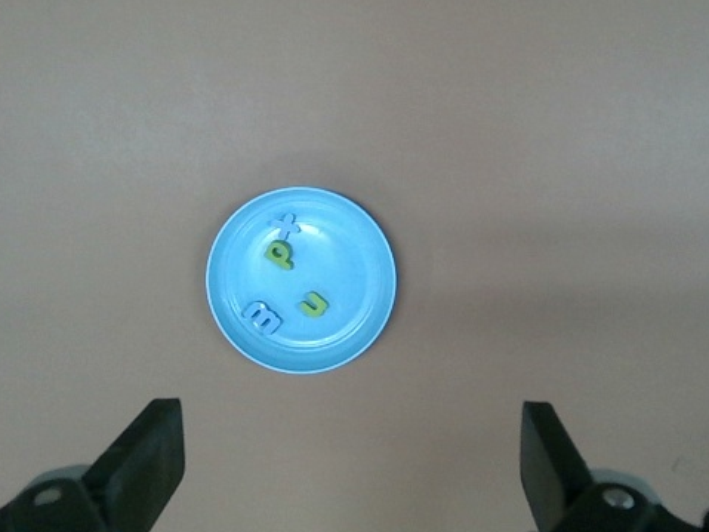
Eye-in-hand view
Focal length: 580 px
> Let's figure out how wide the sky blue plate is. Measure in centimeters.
20 cm
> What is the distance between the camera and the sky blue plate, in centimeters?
62 cm
